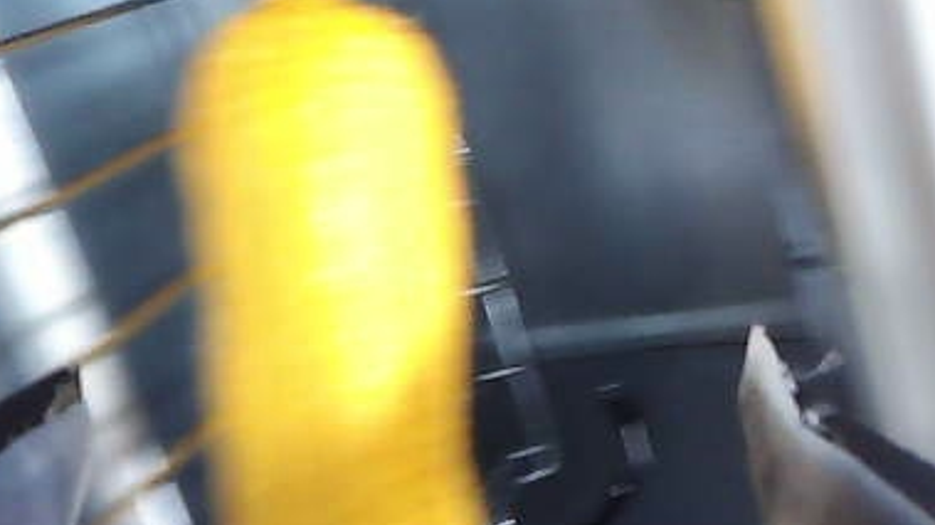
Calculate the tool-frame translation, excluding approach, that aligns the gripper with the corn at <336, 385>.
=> Left by 1.5 centimetres, down by 2.8 centimetres
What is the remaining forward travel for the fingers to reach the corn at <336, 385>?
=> 4.8 centimetres
